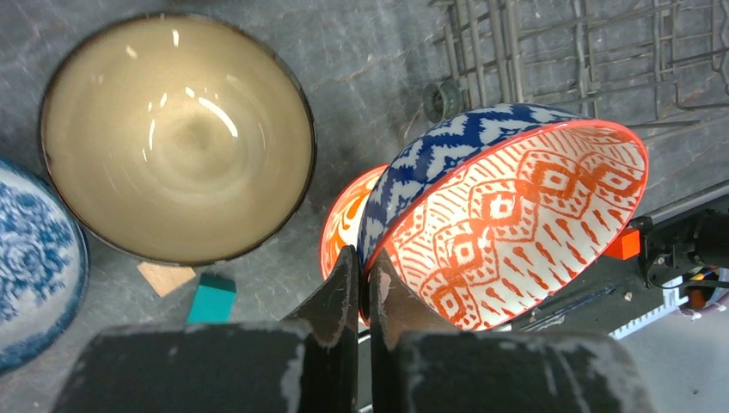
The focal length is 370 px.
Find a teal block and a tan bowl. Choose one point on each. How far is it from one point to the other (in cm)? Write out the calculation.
Teal block: pixel (213, 300), depth ≈ 24.3 cm
Tan bowl: pixel (178, 141), depth ≈ 23.5 cm
Offset in the image plane ≈ 10.5 cm
Depth offset = 24.3 - 23.5 = 0.8 cm
Total distance = sqrt(offset in the image plane^2 + depth offset^2) = sqrt(10.5^2 + 0.8^2) = 10.5 cm
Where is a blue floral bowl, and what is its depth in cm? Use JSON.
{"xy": [44, 254], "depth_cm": 21.8}
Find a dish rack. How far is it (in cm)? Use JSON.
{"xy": [583, 56], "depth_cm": 35.2}
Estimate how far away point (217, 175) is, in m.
0.245
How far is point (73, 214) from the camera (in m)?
0.176
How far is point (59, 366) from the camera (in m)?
0.239
